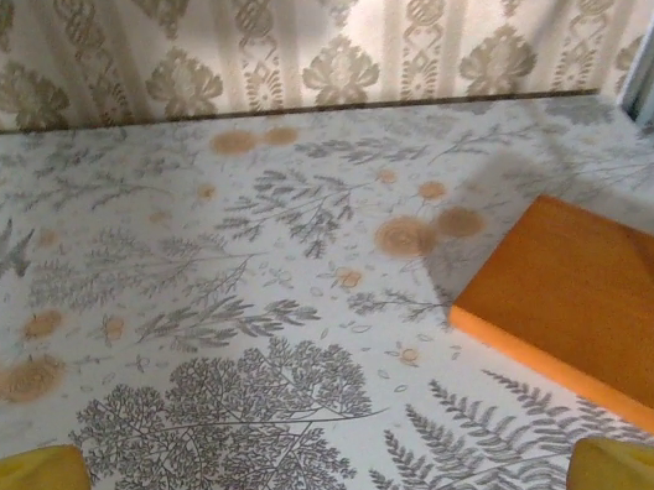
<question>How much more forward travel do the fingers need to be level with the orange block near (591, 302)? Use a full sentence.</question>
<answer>The fingertips would draw level with the orange block near (591, 302) after a forward move of 6.4 inches.</answer>
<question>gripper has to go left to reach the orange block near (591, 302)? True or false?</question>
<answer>False</answer>
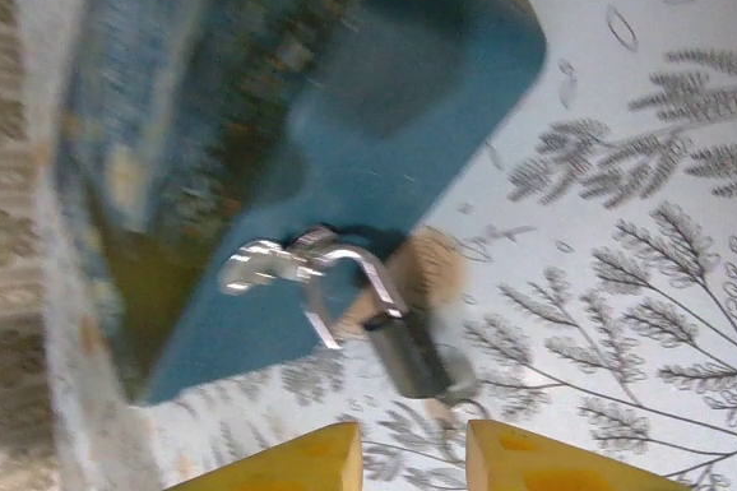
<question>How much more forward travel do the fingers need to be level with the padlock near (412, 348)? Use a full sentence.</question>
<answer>The fingertips would draw level with the padlock near (412, 348) after a forward move of 2.4 inches.</answer>
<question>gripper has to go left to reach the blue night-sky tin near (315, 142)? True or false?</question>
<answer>True</answer>
